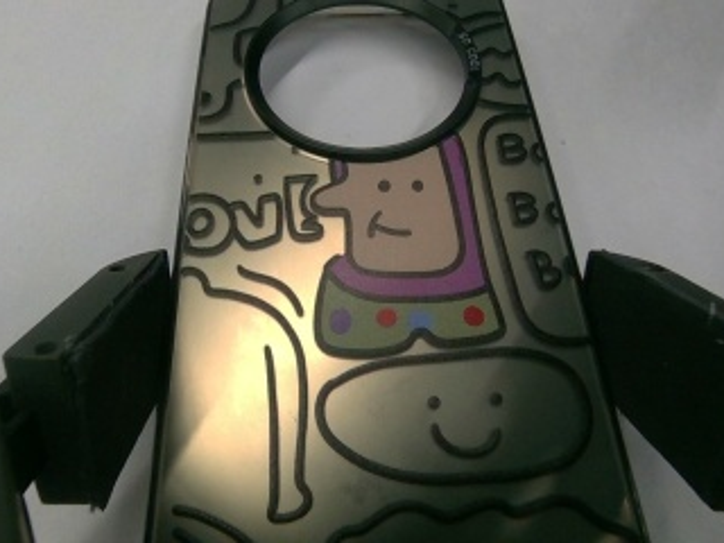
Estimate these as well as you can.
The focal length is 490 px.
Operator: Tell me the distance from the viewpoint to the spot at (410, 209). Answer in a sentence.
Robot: In camera coordinates, the spot at (410, 209) has a depth of 9.0 cm.
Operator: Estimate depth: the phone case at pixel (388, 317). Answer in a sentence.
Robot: Along the camera's viewing axis, the phone case at pixel (388, 317) is 8.1 cm out.
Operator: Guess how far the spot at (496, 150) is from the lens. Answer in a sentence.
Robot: In this image, the depth of the spot at (496, 150) is roughly 9.7 cm.
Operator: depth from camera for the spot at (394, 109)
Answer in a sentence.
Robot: The spot at (394, 109) appears at a camera distance of 12.8 cm.
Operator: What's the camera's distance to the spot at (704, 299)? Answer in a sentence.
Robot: The distance from the camera to the spot at (704, 299) comes out to 7.1 cm.
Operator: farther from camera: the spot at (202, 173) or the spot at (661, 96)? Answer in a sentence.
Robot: Checking the spot at (202, 173) against the spot at (661, 96), the farther from the camera turns out to be the spot at (661, 96).
